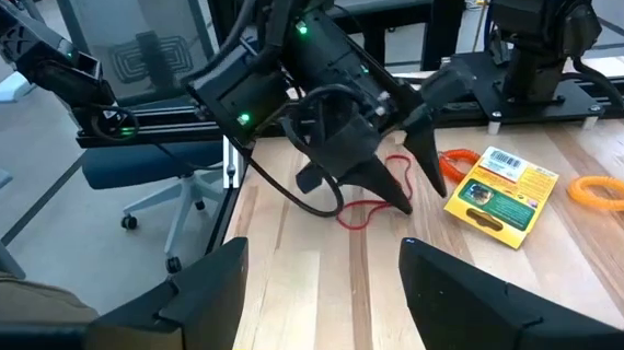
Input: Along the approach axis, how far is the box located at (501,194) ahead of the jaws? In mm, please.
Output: The box located at (501,194) is 221 millimetres ahead.
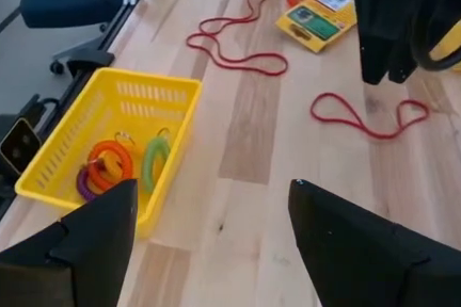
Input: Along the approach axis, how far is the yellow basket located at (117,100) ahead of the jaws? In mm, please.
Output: The yellow basket located at (117,100) is 262 millimetres ahead.
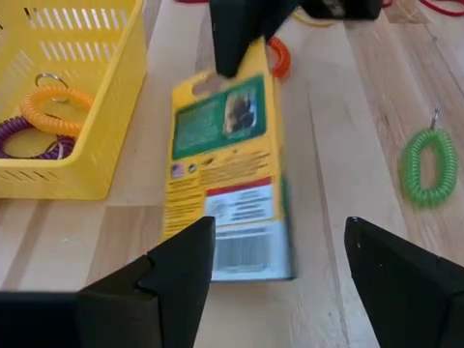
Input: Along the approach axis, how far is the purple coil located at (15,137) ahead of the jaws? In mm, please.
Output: The purple coil located at (15,137) is 111 millimetres ahead.
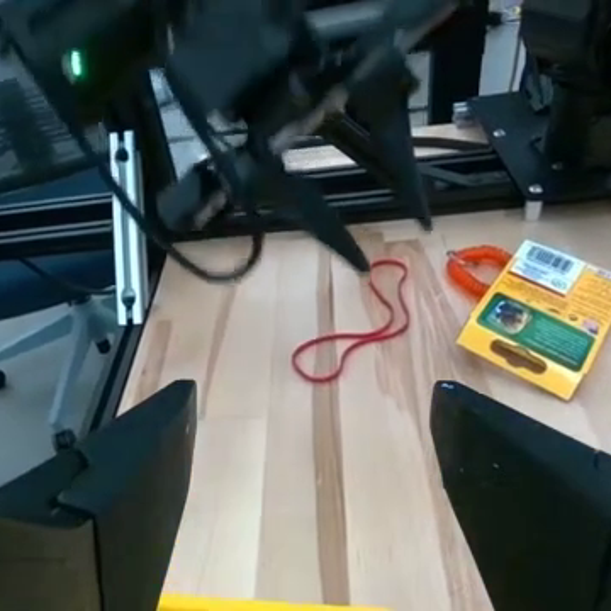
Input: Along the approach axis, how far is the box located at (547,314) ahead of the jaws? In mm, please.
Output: The box located at (547,314) is 221 millimetres ahead.
